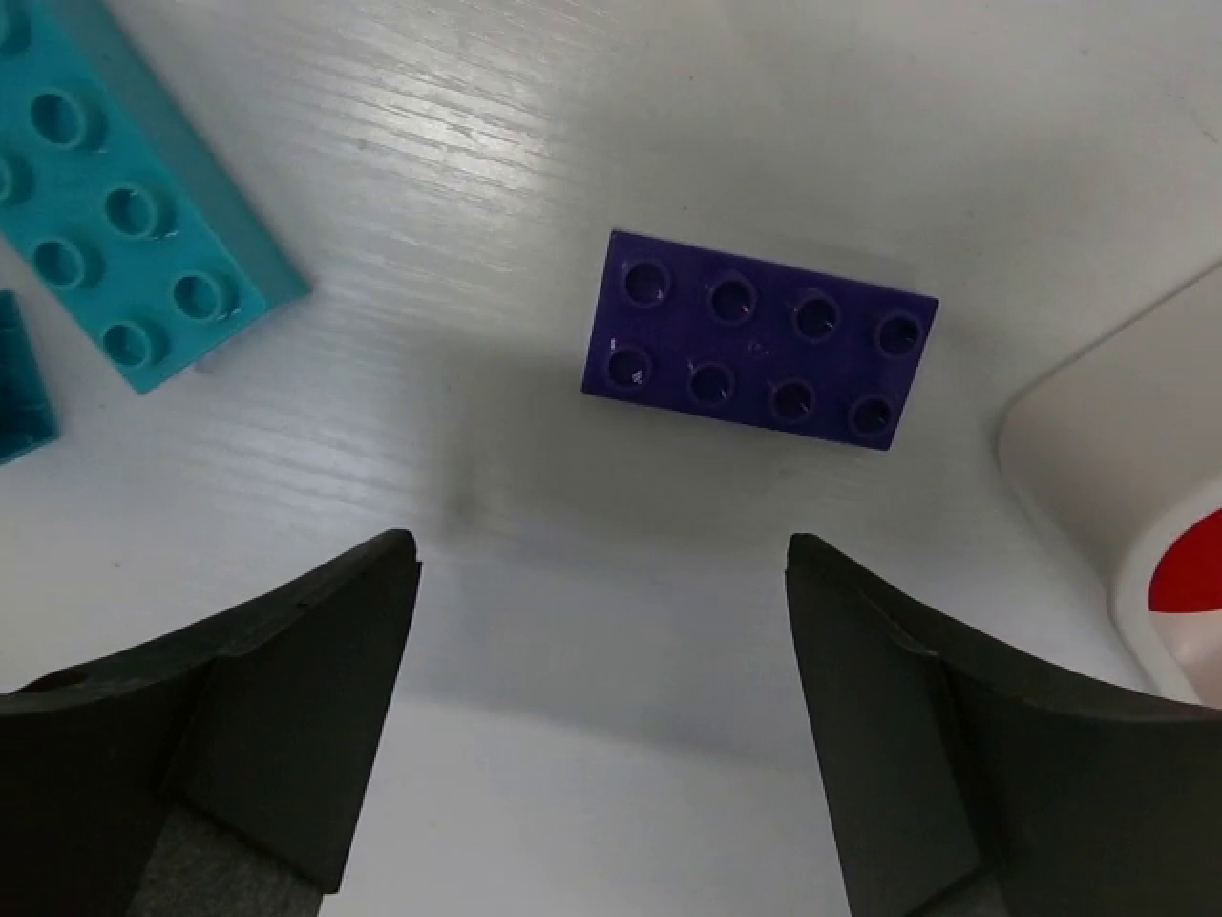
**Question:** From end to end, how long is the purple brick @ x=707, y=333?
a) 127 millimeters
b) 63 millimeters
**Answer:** b

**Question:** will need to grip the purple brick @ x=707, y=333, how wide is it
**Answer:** 30 millimeters

